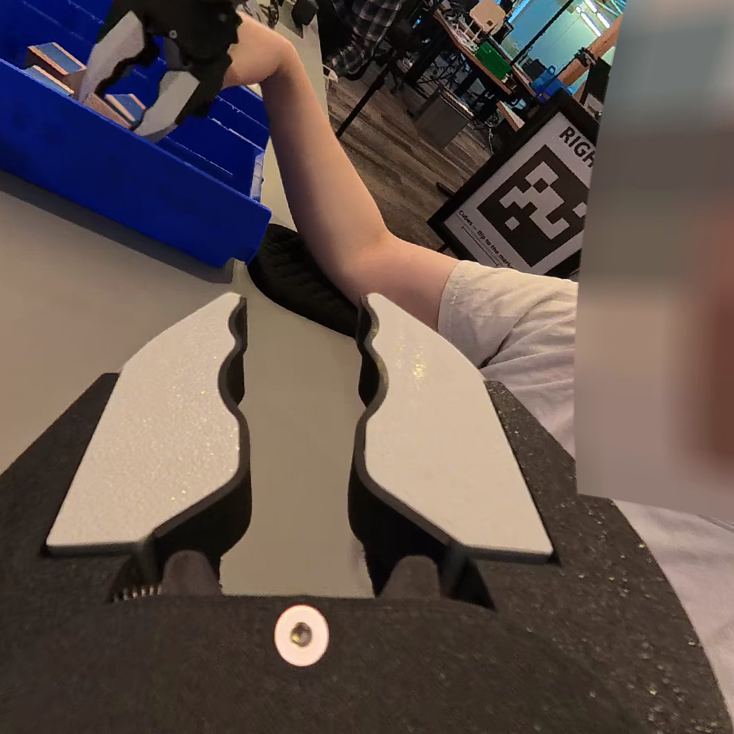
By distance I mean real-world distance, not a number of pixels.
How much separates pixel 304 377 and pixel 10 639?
1.332ft

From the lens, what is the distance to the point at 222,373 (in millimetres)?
91

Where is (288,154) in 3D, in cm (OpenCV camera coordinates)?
(-8.7, -23.5, 45.6)

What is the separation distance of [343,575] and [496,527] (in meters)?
0.336

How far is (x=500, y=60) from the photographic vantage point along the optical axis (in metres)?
3.920

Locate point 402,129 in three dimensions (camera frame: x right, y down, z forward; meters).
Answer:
(0.296, -2.128, 3.806)

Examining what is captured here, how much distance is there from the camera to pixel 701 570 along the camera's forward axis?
332mm

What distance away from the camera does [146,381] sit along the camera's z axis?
0.086 metres

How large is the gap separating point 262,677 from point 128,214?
0.425m

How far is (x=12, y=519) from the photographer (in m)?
0.060

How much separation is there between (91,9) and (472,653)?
604 millimetres

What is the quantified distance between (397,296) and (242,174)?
25.4 centimetres

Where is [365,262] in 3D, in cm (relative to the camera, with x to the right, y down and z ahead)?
(-0.5, -12.7, 51.7)

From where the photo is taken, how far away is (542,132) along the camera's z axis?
74.7 cm

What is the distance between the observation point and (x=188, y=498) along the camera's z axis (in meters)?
0.067

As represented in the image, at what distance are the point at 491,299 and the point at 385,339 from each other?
395 mm

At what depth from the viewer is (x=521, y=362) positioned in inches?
17.58

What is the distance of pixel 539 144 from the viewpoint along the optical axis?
2.480 ft
